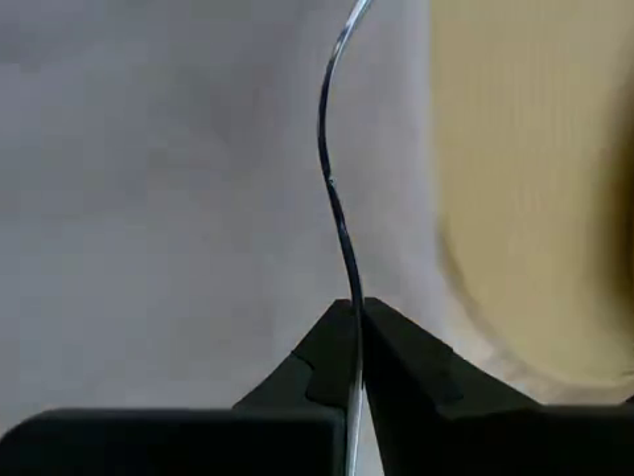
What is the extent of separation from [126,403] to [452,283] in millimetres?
122

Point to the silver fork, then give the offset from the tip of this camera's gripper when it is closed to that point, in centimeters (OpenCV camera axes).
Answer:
(336, 198), offset (-0.5, -3.2, 2.4)

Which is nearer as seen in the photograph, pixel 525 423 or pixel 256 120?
pixel 525 423

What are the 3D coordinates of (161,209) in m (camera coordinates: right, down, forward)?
(-0.040, -0.007, 0.112)

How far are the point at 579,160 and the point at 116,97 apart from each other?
177 millimetres

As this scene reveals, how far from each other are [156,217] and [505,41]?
128 millimetres

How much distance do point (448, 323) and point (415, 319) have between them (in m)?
0.019

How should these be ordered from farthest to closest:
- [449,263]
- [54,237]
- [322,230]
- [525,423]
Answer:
[449,263]
[322,230]
[54,237]
[525,423]

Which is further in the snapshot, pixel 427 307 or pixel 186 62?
pixel 427 307

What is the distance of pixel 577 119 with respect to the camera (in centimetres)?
17.2

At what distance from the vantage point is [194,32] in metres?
0.103

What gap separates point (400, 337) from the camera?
7.9cm

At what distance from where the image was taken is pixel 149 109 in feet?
0.341

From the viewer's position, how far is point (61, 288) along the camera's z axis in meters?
0.106

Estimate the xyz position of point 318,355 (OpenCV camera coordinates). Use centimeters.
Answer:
(0.0, 1.9, 7.1)

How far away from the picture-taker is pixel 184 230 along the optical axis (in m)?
0.116

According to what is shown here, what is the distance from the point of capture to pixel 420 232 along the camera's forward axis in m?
0.154

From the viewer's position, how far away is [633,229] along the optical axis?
21.2 cm
